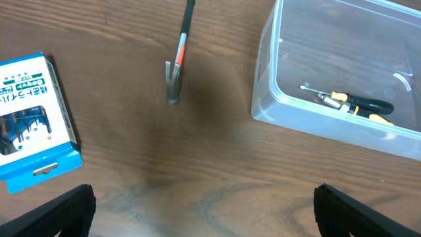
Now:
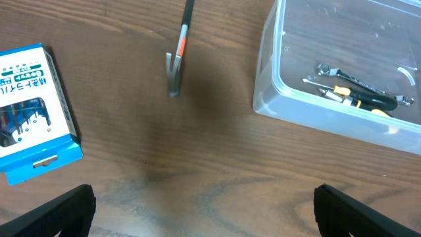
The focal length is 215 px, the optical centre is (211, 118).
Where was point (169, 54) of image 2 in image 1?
[168, 63]
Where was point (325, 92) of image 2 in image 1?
[323, 98]
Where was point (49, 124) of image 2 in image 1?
[49, 132]
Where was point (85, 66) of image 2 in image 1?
[85, 74]
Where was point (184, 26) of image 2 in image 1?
[183, 34]
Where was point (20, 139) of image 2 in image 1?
[20, 147]
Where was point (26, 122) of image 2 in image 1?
[27, 130]
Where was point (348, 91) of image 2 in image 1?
[346, 96]
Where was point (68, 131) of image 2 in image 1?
[69, 139]
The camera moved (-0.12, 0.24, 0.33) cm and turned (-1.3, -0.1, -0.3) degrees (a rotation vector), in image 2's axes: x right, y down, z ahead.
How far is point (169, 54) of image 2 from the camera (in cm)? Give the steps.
In image 1: (168, 63)
Lens distortion: small
Without the rotation = (168, 63) rotated by (1.3, 0.1, 0.3) degrees = (168, 58)
Shift in y = 58 - 54 = 4 px, too small to triangulate
Depth ≈ 29.9 cm
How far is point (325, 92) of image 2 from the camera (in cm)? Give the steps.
In image 1: (323, 98)
Lens distortion: small
Without the rotation = (323, 98) rotated by (1.3, 0.1, 0.3) degrees = (324, 94)
Shift in y = 94 - 92 = 2 px, too small to triangulate
Depth ≈ 32.8 cm
